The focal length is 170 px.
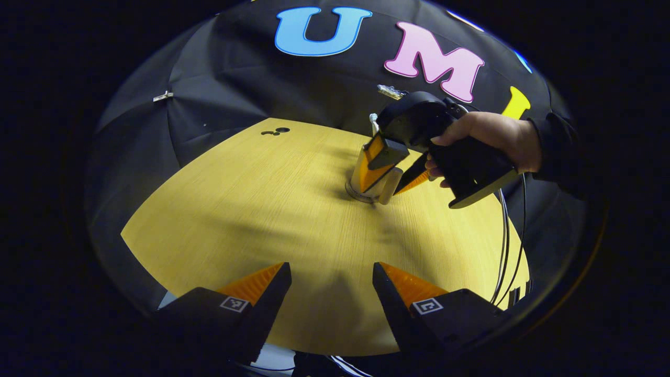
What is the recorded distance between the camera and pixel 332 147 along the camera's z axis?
1.713ft

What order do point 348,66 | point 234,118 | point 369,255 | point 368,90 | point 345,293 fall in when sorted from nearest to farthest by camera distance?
point 345,293, point 369,255, point 348,66, point 368,90, point 234,118

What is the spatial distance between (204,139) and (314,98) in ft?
1.604

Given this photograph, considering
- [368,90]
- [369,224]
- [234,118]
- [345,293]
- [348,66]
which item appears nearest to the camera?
[345,293]

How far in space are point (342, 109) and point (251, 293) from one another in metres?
0.649

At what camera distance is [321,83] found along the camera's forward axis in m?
0.472

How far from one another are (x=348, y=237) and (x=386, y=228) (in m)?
0.082

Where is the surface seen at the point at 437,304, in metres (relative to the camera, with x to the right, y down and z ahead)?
(0.059, 0.073, 0.061)

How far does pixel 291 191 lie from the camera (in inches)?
13.49

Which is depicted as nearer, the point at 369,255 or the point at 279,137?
the point at 369,255

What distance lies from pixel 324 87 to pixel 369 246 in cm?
58.1

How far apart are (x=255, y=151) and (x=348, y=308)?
0.475 metres

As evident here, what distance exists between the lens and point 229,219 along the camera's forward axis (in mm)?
256

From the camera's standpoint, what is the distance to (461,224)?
355 mm

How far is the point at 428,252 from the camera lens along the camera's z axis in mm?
281

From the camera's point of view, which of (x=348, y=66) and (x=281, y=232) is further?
(x=348, y=66)

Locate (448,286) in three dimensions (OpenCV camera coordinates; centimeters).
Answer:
(22.5, 21.1, 22.4)

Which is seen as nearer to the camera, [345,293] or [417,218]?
[345,293]

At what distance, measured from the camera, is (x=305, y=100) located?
54.4cm

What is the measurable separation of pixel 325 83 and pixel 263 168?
0.405 m

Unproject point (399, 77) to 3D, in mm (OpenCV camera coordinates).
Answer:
(212, -435, 396)

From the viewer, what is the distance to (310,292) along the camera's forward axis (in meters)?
0.194

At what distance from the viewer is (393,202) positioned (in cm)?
37.7
